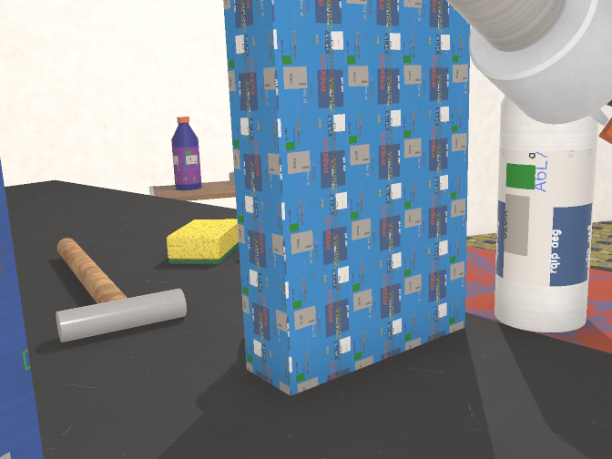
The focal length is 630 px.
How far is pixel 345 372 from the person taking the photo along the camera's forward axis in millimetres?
463

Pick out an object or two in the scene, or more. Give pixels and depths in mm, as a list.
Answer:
- hammer [114, 300]: 569 mm
- sponge [203, 242]: 769 mm

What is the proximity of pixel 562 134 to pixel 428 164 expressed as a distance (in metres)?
0.106

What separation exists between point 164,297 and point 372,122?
0.862 feet

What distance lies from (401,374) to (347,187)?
0.143 meters

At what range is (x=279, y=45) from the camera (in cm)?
38.6

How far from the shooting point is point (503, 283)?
541 mm

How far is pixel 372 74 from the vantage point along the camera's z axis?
435 mm

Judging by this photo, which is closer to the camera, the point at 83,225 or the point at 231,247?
the point at 231,247

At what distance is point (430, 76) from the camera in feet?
1.543

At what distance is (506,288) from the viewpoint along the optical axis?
0.537 metres

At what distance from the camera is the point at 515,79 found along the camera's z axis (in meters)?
0.328

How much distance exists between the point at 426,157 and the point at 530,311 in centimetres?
16.1

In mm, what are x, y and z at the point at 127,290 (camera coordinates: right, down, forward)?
(-192, 66, 683)

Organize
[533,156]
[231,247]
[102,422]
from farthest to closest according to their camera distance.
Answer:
1. [231,247]
2. [533,156]
3. [102,422]

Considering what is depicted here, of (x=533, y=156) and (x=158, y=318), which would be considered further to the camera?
(x=158, y=318)

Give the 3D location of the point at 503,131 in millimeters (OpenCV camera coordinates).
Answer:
(162, -81, 521)

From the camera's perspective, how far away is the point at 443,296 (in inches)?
20.45
